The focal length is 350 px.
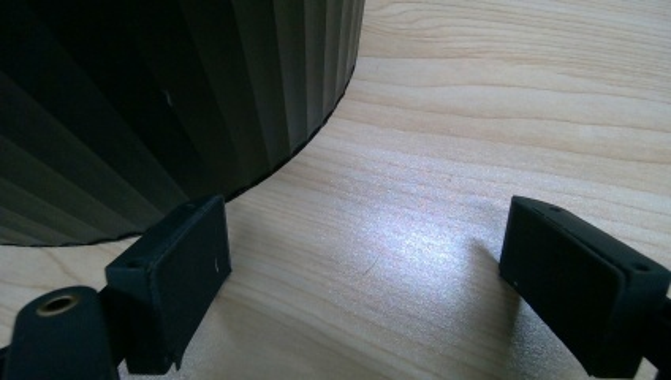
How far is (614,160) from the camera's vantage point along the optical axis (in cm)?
11.9

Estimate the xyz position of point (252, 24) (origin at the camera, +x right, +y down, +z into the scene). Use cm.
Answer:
(-1.6, -3.3, 6.7)

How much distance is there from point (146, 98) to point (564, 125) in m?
0.14

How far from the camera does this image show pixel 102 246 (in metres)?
0.10

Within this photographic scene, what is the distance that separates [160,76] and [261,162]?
47mm

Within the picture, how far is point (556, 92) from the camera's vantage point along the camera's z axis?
134mm

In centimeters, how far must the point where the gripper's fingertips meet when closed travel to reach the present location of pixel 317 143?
2.9

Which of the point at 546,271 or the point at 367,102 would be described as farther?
the point at 367,102

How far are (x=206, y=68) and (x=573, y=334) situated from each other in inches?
3.54

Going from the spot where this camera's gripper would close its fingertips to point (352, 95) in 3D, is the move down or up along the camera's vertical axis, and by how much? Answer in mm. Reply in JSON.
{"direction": "up", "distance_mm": 43}

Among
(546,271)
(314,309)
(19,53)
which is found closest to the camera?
(19,53)

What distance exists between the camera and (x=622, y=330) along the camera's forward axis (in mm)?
60

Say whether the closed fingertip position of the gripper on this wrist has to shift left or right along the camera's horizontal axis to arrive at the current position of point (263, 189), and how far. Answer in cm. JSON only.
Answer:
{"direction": "left", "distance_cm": 3.2}

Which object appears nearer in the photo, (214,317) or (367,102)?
(214,317)

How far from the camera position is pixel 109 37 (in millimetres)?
52

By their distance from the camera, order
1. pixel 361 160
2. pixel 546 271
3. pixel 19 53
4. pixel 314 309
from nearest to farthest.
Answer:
pixel 19 53, pixel 546 271, pixel 314 309, pixel 361 160

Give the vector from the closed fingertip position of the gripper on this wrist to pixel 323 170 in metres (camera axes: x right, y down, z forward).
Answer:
(-0.013, -0.013, 0.004)

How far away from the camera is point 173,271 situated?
0.202 feet

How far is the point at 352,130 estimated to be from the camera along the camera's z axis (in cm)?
12.4

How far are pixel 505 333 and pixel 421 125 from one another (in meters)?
0.07

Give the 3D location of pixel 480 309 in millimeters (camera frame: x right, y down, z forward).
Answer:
(40, 33, 95)

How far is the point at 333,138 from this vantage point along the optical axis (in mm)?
123

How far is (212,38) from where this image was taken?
63 millimetres

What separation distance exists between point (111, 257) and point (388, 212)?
0.08 m

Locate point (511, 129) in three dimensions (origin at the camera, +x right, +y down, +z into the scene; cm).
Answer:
(6.5, -2.2, 12.5)

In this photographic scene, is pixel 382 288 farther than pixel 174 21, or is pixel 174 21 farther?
pixel 382 288

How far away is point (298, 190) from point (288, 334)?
1.72 inches
